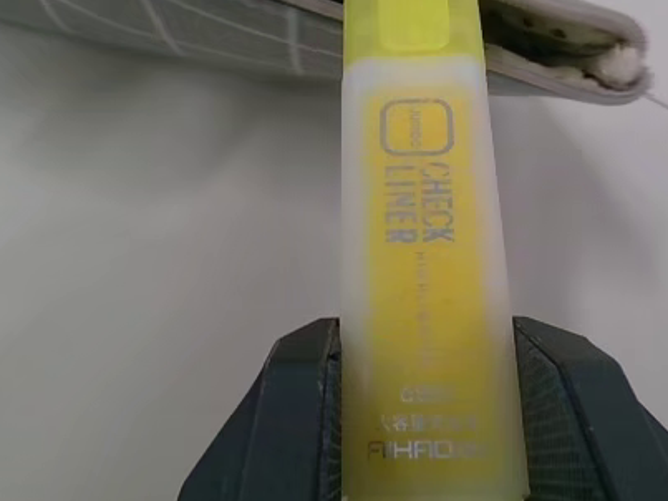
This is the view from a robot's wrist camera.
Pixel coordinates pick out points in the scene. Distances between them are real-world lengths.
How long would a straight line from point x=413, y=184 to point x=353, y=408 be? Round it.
4 cm.
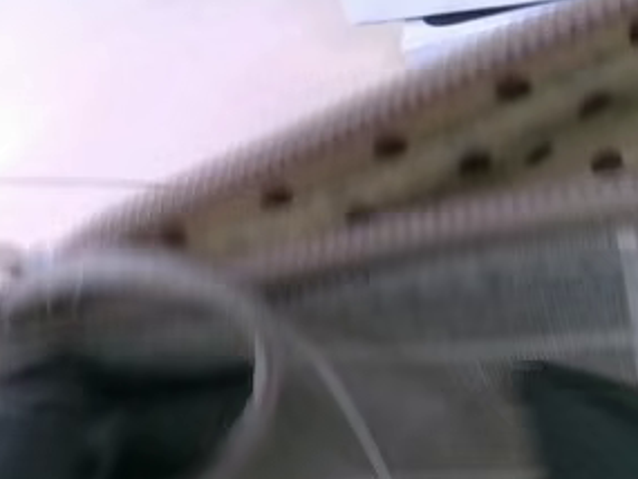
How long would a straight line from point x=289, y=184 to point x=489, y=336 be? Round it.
3 cm.
